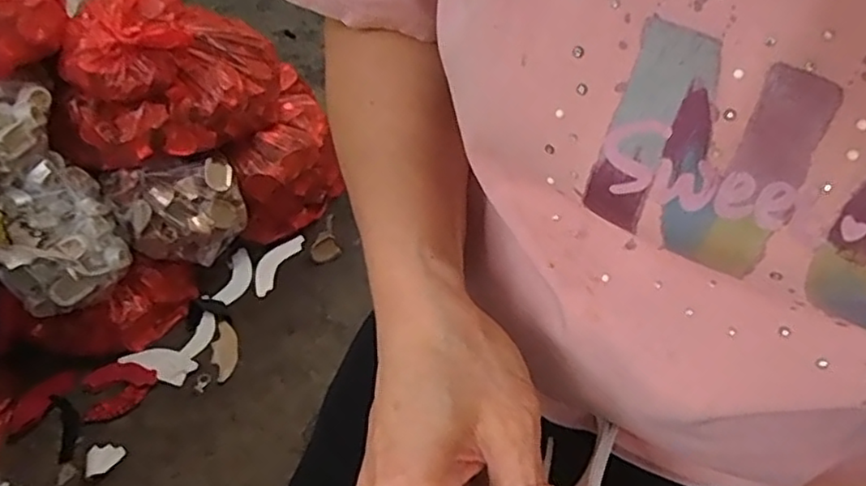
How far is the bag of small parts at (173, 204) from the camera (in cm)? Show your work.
Edge pixels: (115, 210), (247, 210)
Actual size ≈ 21.1 cm
Apparent size = 247 - 115 = 132 px
Focal length ≈ 640 px
Depth = focal length * actual size / apparent size = 640 * 21.1 / 132 = 102.3 cm
